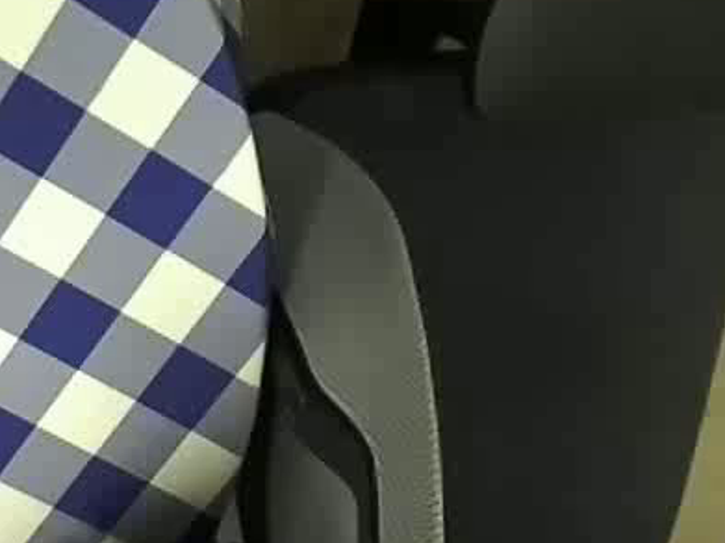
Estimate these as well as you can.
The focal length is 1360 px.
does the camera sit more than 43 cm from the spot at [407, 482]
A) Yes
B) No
A) Yes
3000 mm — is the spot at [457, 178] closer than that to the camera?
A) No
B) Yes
B) Yes
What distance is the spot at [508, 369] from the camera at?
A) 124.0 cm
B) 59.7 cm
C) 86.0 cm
A) 124.0 cm
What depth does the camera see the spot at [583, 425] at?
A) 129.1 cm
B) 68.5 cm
A) 129.1 cm
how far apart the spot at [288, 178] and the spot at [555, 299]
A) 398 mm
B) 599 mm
A) 398 mm
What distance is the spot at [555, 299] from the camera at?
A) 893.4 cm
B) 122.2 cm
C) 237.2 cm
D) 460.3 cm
B) 122.2 cm
